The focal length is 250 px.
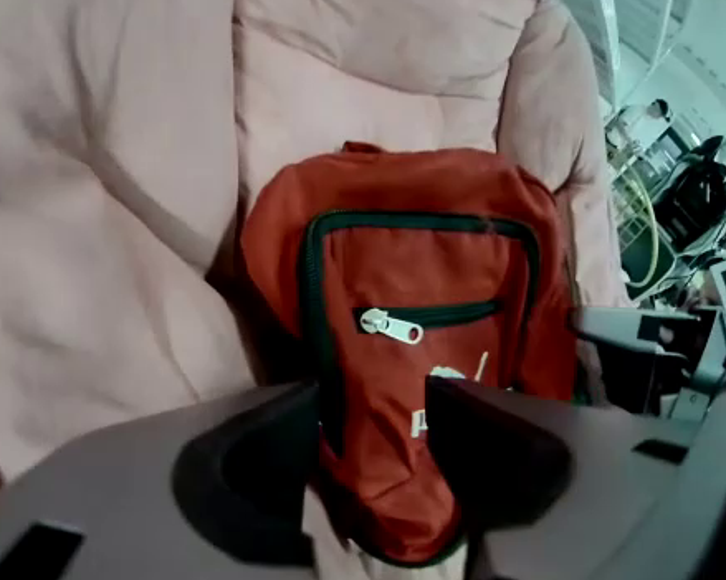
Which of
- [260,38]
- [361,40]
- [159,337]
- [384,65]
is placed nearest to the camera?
[159,337]

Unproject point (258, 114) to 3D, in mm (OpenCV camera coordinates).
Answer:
(-78, -126, 148)

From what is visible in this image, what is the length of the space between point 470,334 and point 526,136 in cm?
29.1

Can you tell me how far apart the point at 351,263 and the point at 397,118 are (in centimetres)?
18.2

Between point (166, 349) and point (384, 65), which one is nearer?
point (166, 349)

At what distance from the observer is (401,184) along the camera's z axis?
15.0 centimetres

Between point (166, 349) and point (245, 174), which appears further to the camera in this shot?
point (245, 174)

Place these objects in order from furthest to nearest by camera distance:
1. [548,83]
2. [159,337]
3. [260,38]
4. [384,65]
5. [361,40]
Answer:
[548,83] > [384,65] > [361,40] > [260,38] > [159,337]

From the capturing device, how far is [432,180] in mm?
153

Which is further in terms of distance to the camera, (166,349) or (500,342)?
(500,342)

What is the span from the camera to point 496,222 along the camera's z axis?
0.545 feet

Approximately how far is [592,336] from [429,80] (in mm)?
291

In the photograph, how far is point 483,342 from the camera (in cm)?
18.2

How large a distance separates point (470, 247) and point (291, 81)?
186 millimetres

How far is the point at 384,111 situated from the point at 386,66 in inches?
1.73

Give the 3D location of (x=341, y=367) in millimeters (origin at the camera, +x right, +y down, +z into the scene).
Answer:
(-12, 44, 138)

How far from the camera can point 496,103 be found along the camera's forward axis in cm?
25.3

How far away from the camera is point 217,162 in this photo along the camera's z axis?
0.129 metres

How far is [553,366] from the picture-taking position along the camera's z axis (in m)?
0.187

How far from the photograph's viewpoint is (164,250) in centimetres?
9.4

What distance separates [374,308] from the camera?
0.496ft

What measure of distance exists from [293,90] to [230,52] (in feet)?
0.186

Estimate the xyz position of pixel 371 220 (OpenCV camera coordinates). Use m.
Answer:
(0.005, -0.043, 0.149)
